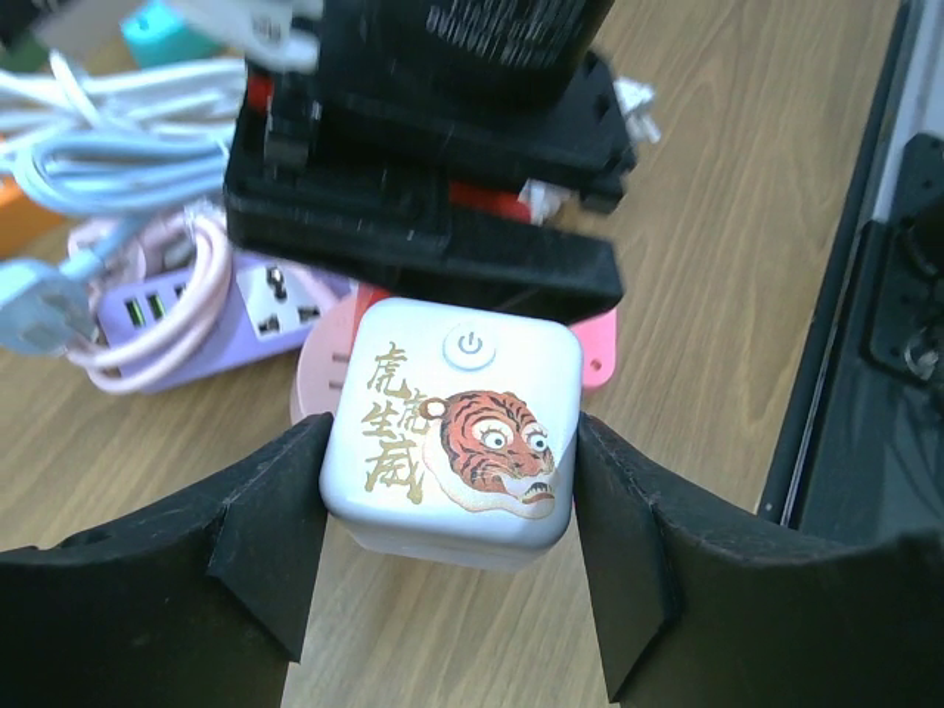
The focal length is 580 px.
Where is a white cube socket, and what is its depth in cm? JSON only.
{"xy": [447, 468], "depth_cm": 12.2}
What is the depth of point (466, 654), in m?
0.26
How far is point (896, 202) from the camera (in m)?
0.38
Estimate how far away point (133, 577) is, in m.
0.06
